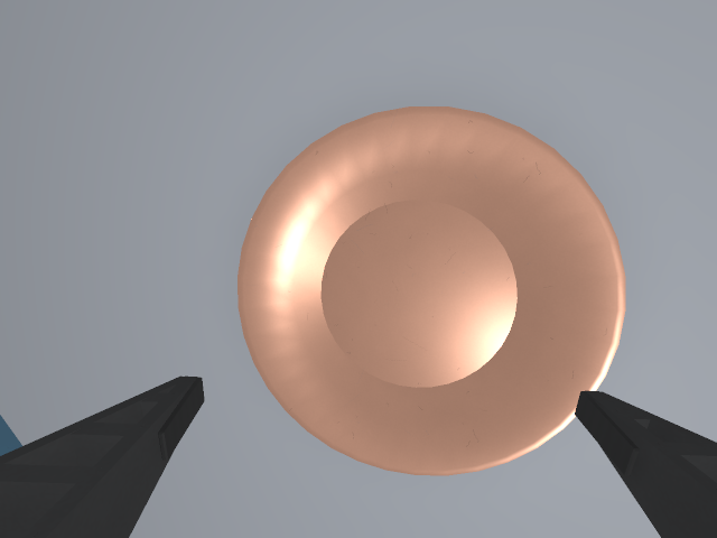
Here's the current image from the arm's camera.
(1) quick q: the plate at (x=430, y=290) farther from cam than the spot at pixel (x=270, y=424)?
1: No 2: Yes
Solution: 1
(2) quick q: the spot at pixel (x=569, y=240) farther from cam than the spot at pixel (x=16, y=140)?
1: Yes 2: No
Solution: 2
(3) quick q: the spot at pixel (x=441, y=132) farther from cam than the spot at pixel (x=38, y=107)?
1: No 2: Yes
Solution: 1
(4) How far back from the lens is the spot at pixel (x=517, y=214)?
1: 5.9 in 2: 11.8 in
Solution: 1
(5) Estimate how far from the lens the spot at pixel (x=466, y=19) is.
1: 1.2 in 2: 3.5 in 3: 2.1 in 4: 5.8 in
Solution: 4
(6) Based on this photo, what's the distance between the plate at (x=430, y=290) and the spot at pixel (x=517, y=214)?
1: 10.6 in 2: 6.0 in 3: 3.4 in 4: 2.0 in
Solution: 4
